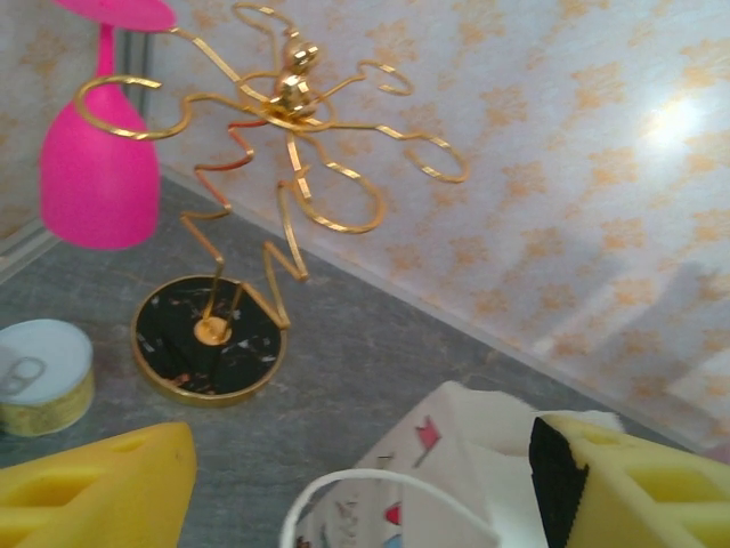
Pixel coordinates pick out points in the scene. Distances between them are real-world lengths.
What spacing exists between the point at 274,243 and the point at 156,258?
15.7cm

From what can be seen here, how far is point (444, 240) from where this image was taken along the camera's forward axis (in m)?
0.624

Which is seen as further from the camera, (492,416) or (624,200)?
(624,200)

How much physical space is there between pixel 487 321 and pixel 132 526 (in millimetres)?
662

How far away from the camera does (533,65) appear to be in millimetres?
468

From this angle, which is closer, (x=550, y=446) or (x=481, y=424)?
(x=550, y=446)

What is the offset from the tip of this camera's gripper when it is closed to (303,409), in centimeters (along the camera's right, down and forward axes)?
(-6.0, 10.8, 38.4)

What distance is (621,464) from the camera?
69 mm

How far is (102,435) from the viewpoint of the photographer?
0.386m

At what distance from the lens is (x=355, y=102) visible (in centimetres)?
54.2

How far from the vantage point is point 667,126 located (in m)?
0.469

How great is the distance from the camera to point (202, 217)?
601mm

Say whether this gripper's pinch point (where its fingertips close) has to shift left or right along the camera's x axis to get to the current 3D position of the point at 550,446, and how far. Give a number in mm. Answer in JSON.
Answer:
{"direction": "right", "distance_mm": 35}

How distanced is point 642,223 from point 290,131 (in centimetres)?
46.3

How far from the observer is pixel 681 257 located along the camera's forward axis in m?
0.550

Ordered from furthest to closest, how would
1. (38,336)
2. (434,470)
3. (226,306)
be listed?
(226,306)
(38,336)
(434,470)

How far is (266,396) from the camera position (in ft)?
1.542

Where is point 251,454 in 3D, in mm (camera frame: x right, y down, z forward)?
(-103, 171, 424)

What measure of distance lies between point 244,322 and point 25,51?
33.9 cm

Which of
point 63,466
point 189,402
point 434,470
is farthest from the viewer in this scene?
point 189,402

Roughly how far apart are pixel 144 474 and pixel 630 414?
0.793 metres

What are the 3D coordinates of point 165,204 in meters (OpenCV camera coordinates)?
(-0.258, -0.093, 0.596)

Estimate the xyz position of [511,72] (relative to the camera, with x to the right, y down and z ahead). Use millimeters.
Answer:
(163, -217, 478)

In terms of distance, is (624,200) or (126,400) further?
(624,200)

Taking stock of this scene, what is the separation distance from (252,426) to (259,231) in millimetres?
286

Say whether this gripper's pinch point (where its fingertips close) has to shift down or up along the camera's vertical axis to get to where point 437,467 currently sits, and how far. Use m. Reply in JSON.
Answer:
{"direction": "down", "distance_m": 0.055}

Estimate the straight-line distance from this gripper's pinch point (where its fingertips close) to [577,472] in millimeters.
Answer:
40
